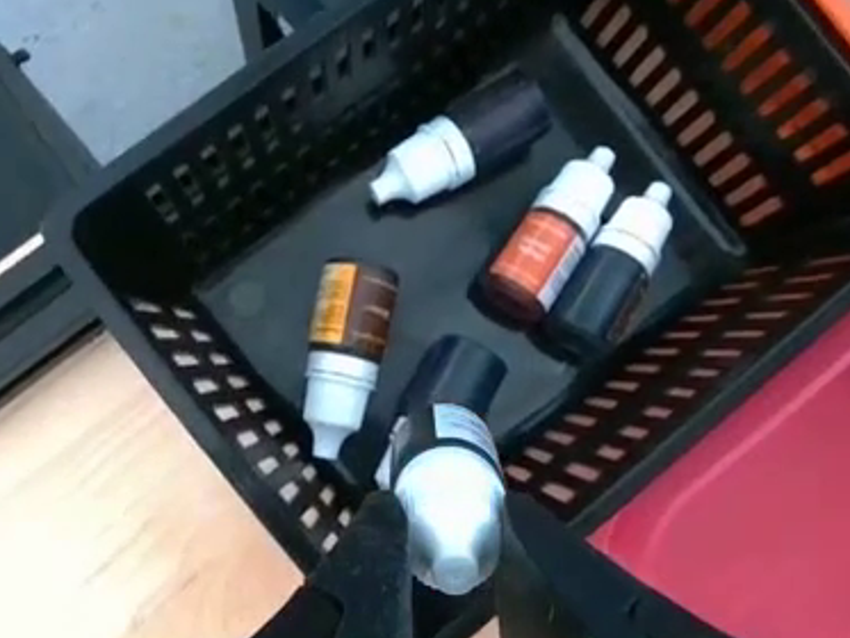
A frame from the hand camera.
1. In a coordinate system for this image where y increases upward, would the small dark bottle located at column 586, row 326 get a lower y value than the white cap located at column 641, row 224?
Yes
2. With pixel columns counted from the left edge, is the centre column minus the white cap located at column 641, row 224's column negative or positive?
Negative
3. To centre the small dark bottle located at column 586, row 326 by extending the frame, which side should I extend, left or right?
Right
